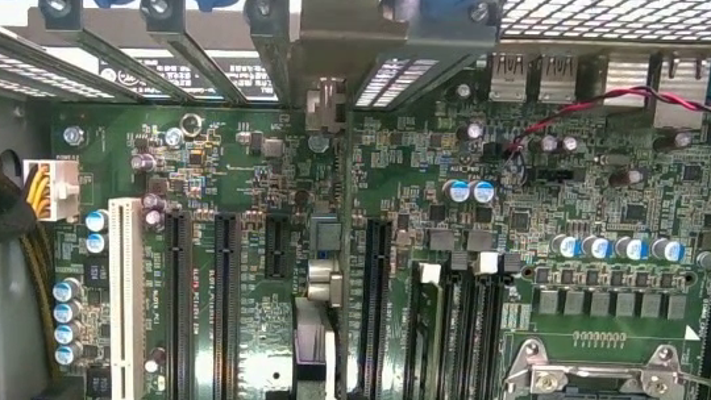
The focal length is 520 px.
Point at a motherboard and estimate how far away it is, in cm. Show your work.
Position in the image: (520, 315)
Edge pixels: (57, 257), (705, 325)
Size in pixels = √((705 − 57)² + (325 − 257)²) = 652 px
True size ≈ 27.3 cm
Depth = focal length × true size ÷ size in pixels = 520 × 27.3 ÷ 652 = 21.8 cm
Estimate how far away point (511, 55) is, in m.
0.18
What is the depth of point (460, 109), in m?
0.20
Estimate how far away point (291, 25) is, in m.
0.10
